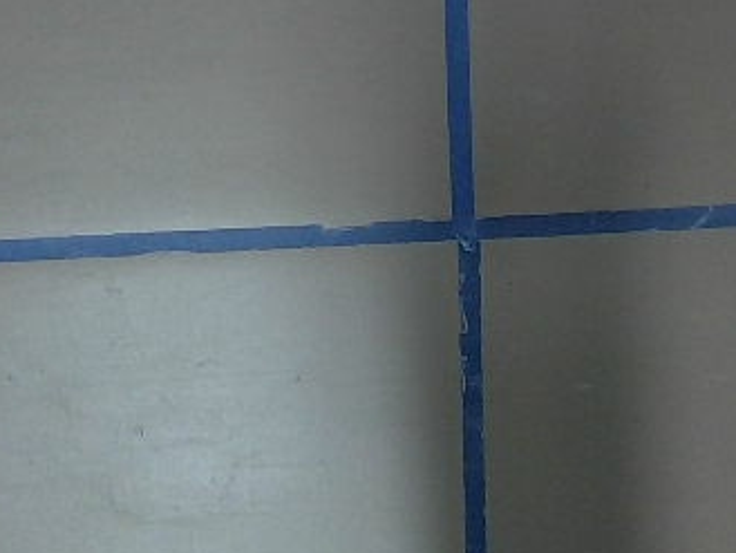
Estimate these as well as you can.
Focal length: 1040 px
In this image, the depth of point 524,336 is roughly 0.47 metres.
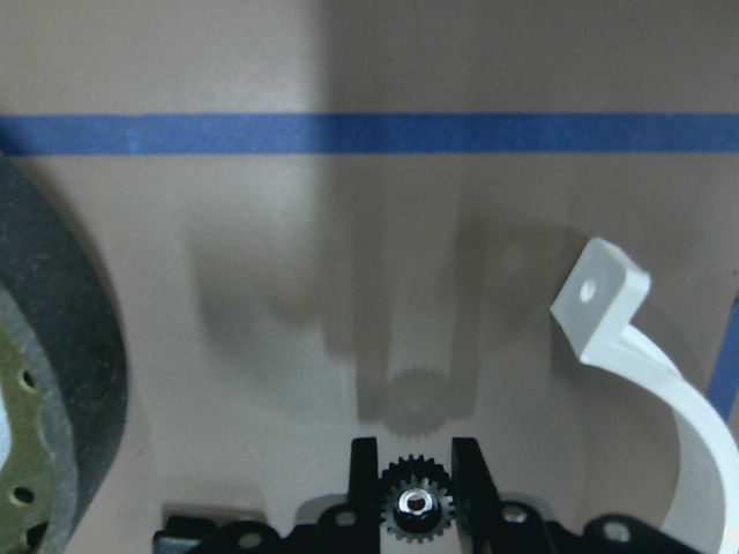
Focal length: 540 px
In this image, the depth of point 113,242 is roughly 0.14 metres.
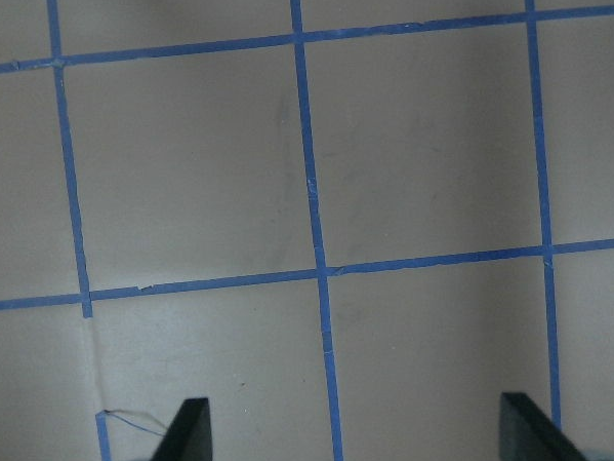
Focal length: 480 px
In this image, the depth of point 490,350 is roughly 0.50 metres.
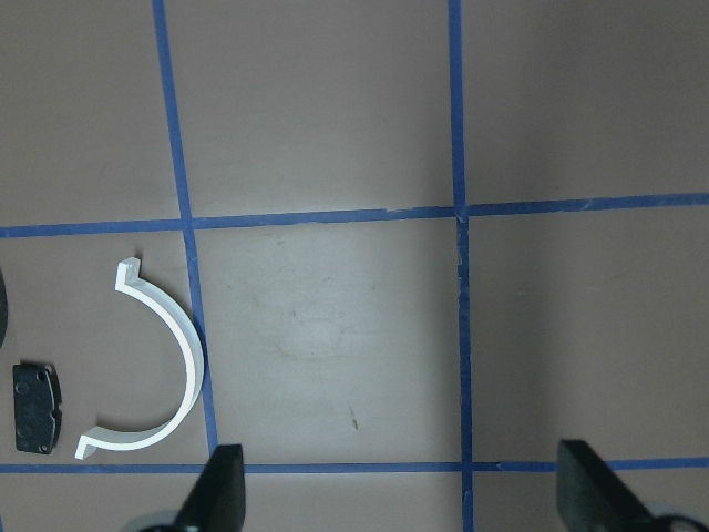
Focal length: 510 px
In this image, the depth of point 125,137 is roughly 0.44 metres.
